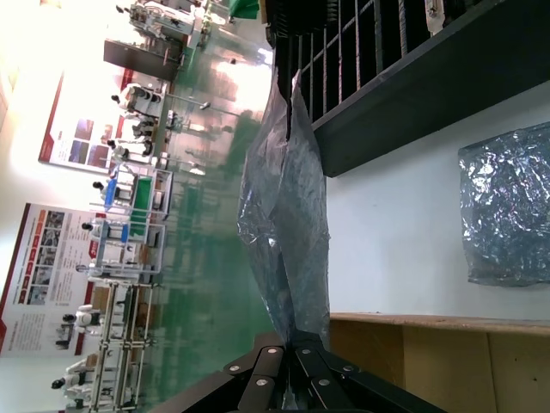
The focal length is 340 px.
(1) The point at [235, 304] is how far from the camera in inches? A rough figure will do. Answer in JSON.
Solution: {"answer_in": 129}
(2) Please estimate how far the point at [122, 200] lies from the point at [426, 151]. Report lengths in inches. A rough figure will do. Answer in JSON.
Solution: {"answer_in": 253}
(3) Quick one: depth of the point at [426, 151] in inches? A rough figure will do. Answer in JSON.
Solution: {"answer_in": 19}
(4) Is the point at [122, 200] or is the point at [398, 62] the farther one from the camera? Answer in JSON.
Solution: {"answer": "point at [122, 200]"}
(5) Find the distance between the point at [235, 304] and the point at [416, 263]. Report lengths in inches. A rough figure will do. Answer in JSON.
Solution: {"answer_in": 118}
